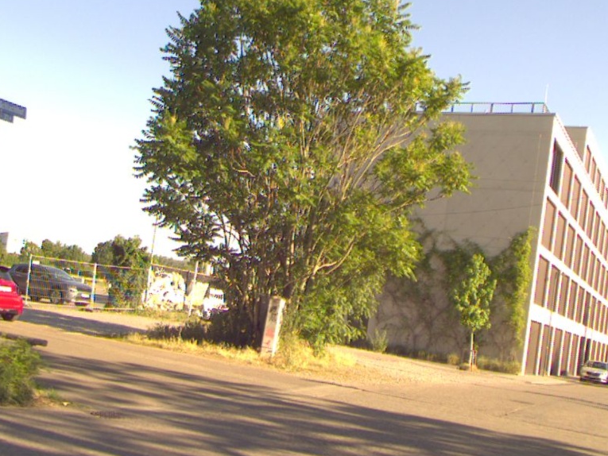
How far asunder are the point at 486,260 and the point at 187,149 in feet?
103

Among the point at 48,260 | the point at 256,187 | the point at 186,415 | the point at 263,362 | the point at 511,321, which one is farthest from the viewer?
the point at 511,321

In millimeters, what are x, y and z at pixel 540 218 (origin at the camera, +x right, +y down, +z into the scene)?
(13241, -479, 45758)

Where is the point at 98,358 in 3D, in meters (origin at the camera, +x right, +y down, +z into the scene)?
(-4.22, 2.58, 15.63)

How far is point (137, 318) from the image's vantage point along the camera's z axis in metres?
33.6

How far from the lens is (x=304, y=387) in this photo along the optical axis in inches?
609

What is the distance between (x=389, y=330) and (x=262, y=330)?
94.4 feet

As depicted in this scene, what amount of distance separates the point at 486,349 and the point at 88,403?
38276 millimetres

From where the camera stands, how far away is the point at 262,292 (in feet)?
67.5

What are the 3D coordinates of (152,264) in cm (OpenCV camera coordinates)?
(-699, 162, 3566)

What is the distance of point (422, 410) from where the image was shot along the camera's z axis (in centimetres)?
1434

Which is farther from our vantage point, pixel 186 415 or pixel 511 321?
pixel 511 321

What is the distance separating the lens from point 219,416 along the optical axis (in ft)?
35.3

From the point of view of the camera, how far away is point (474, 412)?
1558 centimetres

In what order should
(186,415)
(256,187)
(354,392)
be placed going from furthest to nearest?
1. (256,187)
2. (354,392)
3. (186,415)

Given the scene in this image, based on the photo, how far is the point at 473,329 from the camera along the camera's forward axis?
40.6 m

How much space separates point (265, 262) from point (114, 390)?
933 cm

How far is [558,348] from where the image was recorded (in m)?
57.6

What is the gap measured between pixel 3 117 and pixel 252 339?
39.3ft

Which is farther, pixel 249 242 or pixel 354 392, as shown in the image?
pixel 249 242

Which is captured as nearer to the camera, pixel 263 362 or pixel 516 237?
pixel 263 362

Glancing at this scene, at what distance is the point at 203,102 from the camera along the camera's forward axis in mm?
20339

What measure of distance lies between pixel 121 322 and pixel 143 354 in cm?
1149
